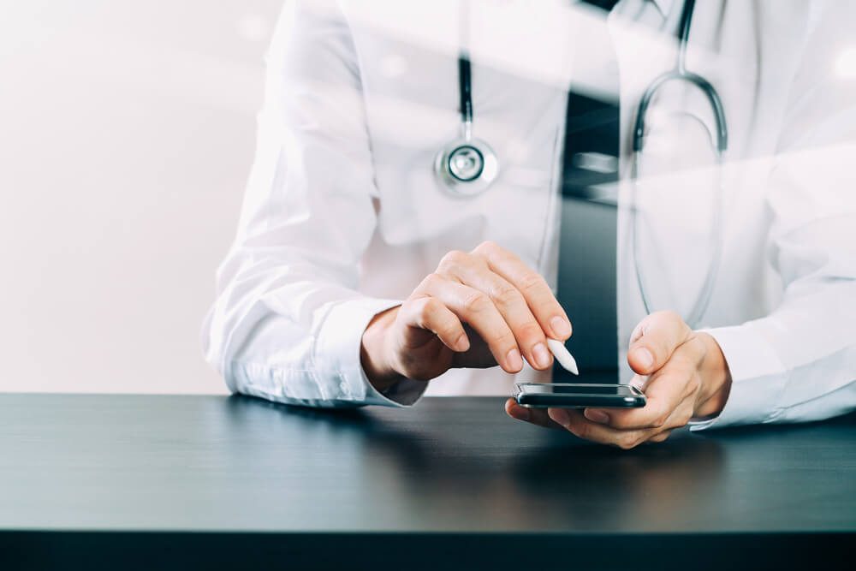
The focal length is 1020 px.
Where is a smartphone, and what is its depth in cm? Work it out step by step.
Location: (578, 395)
Opposite edges: (516, 395), (644, 398)
Apparent size = sqrt((644 - 516)^2 + (398 - 395)^2) = 128 px
Real size ≈ 11.5 cm
Depth = focal length * real size / apparent size = 1020 * 11.5 / 128 = 91.6 cm
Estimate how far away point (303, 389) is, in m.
1.256
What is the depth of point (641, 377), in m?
1.038
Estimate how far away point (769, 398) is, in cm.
112.9
